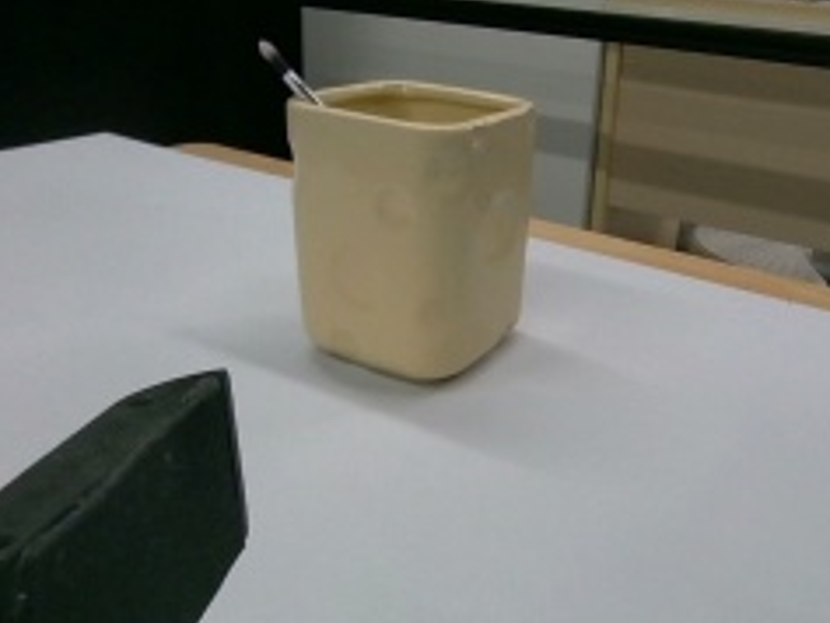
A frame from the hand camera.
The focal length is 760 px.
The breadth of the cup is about 0.096 m.
